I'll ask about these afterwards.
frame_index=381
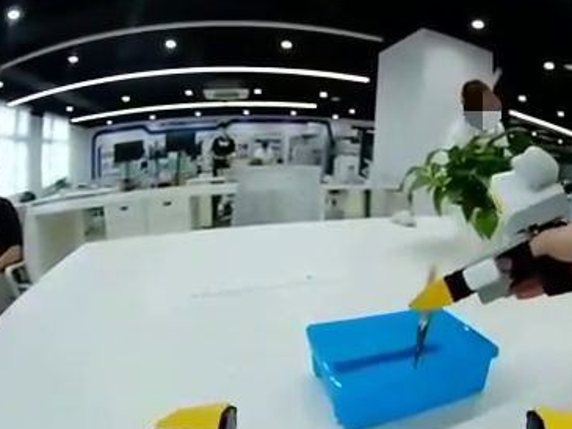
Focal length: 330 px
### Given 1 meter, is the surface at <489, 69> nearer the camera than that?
No.

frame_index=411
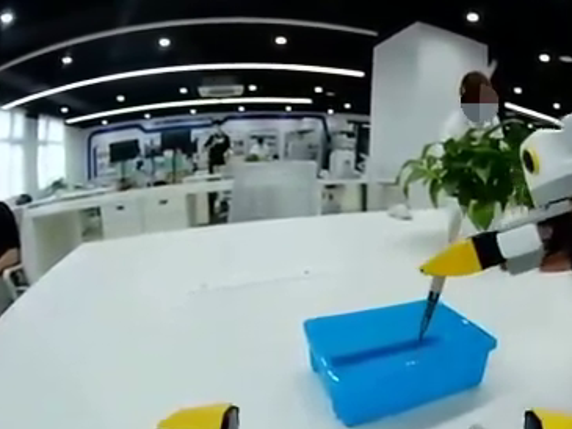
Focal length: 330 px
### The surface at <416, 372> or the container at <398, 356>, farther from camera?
The container at <398, 356>.

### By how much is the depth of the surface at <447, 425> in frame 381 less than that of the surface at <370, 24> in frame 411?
3.10 meters.

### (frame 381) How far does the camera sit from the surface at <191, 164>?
5.18 meters.

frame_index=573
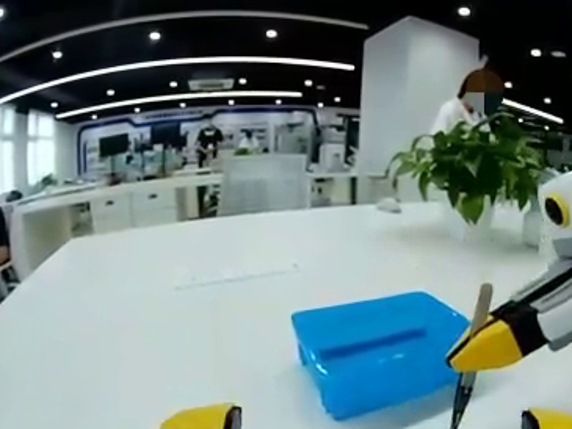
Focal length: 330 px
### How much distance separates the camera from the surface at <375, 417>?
0.24 meters.

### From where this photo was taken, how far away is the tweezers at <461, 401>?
0.18 meters.

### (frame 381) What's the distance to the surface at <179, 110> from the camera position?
5.14 meters.

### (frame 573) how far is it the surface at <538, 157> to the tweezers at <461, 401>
0.74 meters.

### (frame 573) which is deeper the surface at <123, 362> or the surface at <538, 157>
The surface at <538, 157>.

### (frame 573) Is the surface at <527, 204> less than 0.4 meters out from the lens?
No.

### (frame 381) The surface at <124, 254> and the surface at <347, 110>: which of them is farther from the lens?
The surface at <347, 110>.

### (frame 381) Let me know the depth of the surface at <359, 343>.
0.34 meters.

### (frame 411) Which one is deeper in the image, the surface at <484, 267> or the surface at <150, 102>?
The surface at <150, 102>.

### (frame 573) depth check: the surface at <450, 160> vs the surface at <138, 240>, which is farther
The surface at <138, 240>.

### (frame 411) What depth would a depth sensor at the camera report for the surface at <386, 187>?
3.08 meters.

